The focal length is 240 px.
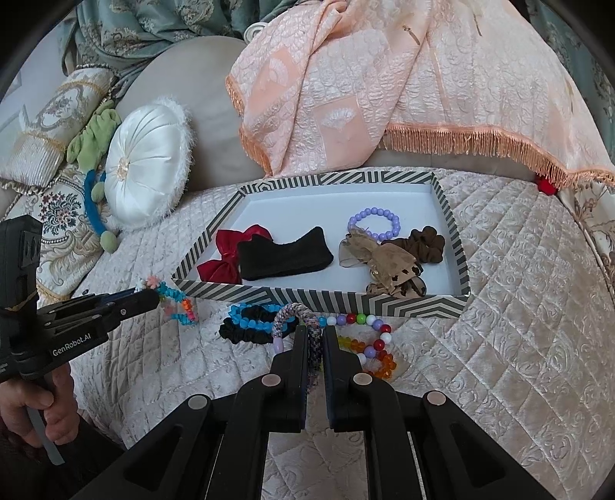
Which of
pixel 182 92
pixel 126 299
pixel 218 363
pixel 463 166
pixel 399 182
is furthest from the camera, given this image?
pixel 182 92

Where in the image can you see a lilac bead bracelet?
(375, 223)

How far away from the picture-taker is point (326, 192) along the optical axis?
1.217ft

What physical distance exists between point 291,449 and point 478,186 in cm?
44.8

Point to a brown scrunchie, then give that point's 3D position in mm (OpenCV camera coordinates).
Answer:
(423, 244), at (117, -30, 224)

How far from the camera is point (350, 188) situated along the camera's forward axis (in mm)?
356

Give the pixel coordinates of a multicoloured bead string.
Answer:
(369, 339)

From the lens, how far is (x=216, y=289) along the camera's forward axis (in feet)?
0.81

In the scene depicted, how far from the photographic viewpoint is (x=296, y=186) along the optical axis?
380 mm

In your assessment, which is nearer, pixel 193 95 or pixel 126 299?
pixel 126 299

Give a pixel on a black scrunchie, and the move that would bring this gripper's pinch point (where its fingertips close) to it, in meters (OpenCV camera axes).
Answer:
(246, 335), offset (-0.062, 0.023, 0.090)

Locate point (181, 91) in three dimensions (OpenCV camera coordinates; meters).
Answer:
(-0.344, -0.487, 0.424)

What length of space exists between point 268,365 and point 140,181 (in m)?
0.56

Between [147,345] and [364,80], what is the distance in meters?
0.53

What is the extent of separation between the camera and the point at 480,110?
25.7cm

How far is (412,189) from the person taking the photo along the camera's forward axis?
0.32 m

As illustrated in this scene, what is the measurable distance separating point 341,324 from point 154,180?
1.778 feet

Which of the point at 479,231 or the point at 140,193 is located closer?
the point at 479,231

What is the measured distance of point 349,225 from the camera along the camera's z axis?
29.7 centimetres

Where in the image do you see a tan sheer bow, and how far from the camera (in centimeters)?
(384, 262), 18.7 centimeters

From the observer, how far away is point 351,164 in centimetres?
42.3

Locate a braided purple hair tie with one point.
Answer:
(292, 314)

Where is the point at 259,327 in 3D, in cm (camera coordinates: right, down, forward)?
(-4.8, 5.1, 22.0)
